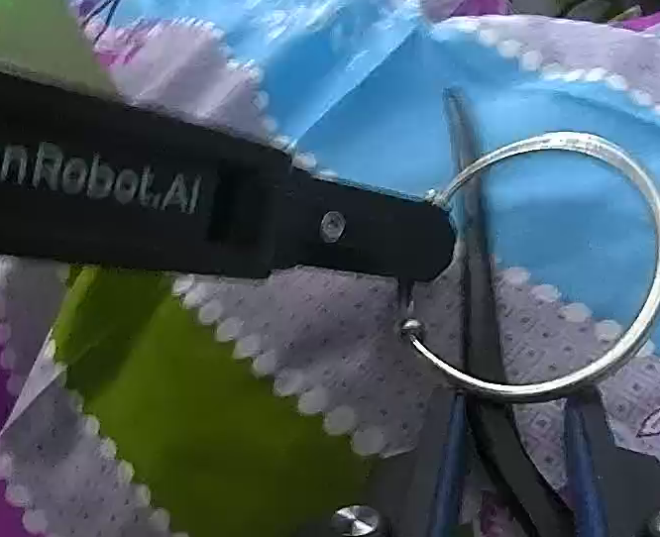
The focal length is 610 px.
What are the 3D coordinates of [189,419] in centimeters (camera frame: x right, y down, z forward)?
(-3.8, 3.8, 15.2)

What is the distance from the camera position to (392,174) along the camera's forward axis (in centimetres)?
18.0

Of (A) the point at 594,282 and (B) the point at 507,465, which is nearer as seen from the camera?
(B) the point at 507,465

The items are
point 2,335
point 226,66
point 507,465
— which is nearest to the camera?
point 507,465

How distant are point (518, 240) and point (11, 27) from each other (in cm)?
21.3

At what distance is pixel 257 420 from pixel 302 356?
0.065 feet

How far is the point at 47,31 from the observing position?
22.5cm

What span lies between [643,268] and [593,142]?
0.136 ft

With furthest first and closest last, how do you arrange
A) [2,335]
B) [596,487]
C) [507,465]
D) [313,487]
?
[2,335] > [313,487] > [507,465] > [596,487]

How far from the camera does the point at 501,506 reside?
113mm

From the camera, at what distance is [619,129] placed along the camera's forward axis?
0.160 meters

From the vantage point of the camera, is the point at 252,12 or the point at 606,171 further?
the point at 252,12

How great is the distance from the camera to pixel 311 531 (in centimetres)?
7.9

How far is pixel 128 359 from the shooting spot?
0.555 feet

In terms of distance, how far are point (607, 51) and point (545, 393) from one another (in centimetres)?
13.1

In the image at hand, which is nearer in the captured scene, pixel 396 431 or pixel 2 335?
pixel 396 431

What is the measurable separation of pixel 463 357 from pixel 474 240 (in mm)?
31

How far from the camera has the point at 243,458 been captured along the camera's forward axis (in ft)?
0.461

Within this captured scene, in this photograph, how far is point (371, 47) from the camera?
8.40 inches

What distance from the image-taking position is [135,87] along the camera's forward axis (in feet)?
0.859

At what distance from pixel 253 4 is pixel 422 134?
14.9cm

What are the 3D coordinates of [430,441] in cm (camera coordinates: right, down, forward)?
(1.6, 3.0, 10.0)

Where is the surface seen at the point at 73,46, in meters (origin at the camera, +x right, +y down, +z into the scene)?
(-0.118, -0.092, 0.238)
